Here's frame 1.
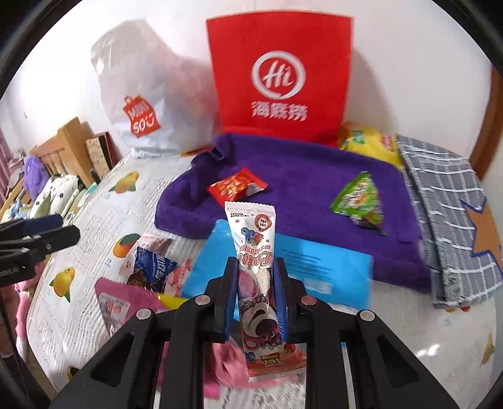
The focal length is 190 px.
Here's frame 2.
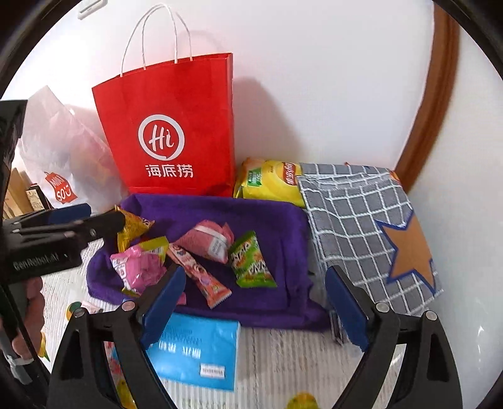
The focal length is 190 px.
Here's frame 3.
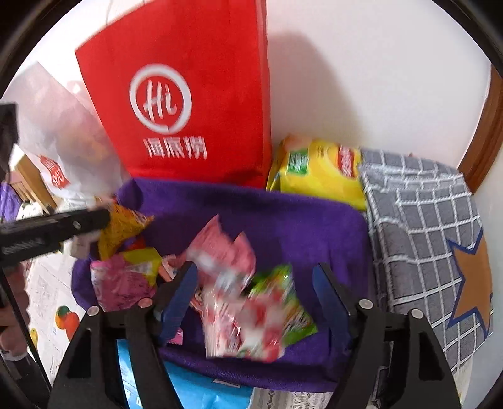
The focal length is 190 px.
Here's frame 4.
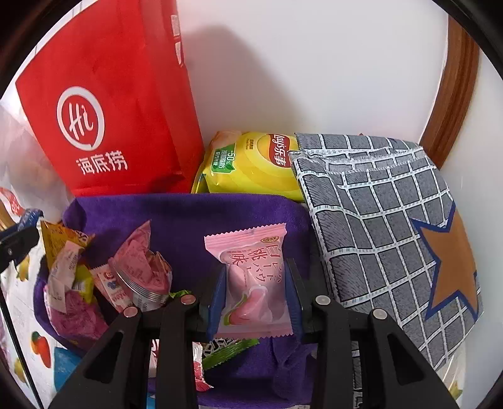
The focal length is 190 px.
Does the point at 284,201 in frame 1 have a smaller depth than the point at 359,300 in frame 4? No.
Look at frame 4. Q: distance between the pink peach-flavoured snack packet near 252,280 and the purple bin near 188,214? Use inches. 5.7
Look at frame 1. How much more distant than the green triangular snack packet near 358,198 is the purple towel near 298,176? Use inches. 3.4
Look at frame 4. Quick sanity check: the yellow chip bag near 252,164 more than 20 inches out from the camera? No.
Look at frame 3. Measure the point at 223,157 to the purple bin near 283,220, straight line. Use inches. 4.1
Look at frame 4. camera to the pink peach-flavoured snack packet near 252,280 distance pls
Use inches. 4.0
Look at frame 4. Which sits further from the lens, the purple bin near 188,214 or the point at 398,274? purple bin near 188,214
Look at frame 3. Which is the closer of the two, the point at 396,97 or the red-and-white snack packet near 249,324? red-and-white snack packet near 249,324
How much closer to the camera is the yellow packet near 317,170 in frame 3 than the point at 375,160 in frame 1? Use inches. 1.8
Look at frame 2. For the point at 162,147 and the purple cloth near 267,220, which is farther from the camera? purple cloth near 267,220
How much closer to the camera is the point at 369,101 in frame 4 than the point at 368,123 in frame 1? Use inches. 4.4
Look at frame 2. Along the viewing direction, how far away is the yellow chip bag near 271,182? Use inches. 14.5
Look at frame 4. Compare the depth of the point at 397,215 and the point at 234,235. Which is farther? point at 397,215
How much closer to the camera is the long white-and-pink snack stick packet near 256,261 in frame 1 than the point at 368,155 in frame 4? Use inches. 4.5
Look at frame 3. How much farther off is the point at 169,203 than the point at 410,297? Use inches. 5.3
